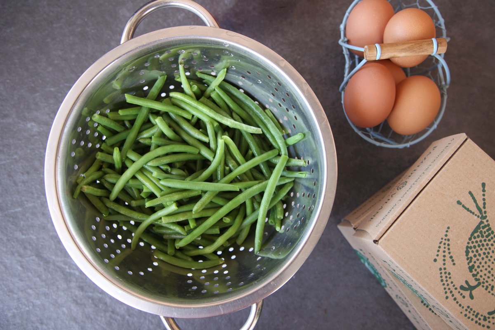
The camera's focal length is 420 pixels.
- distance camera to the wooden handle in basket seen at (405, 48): 342 mm
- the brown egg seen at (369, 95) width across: 43 mm
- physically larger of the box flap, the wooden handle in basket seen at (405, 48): the box flap
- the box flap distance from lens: 337 mm
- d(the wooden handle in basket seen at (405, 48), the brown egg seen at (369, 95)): 46 mm
